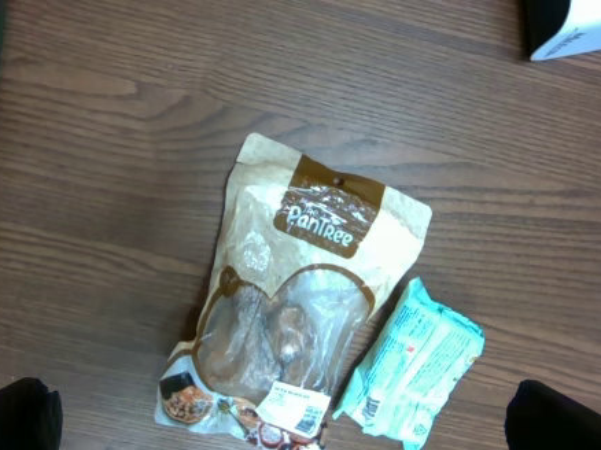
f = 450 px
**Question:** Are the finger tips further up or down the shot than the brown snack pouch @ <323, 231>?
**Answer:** Down

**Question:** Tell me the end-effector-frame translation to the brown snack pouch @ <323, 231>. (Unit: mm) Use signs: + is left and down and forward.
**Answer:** (-41, 64, 236)

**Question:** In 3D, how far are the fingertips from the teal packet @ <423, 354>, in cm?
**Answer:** 27.4

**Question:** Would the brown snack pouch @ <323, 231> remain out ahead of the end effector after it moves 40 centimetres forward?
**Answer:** No

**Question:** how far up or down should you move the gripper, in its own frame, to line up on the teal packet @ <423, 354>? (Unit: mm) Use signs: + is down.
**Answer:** 149

